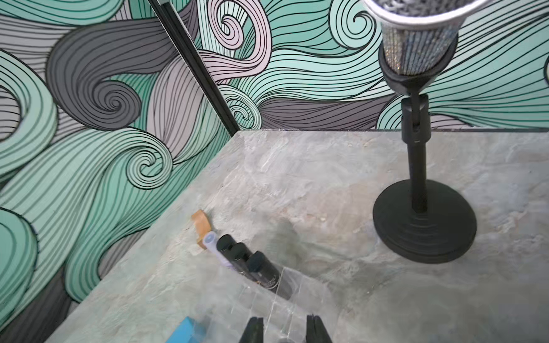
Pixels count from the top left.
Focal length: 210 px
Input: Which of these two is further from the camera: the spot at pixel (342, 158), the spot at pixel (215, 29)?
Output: spot at pixel (215, 29)
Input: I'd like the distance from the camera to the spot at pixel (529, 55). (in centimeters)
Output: 25.1
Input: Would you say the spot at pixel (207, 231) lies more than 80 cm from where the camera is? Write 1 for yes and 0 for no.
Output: 0
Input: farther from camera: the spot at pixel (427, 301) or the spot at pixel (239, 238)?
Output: spot at pixel (239, 238)
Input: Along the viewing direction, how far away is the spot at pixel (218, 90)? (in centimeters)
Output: 59.8
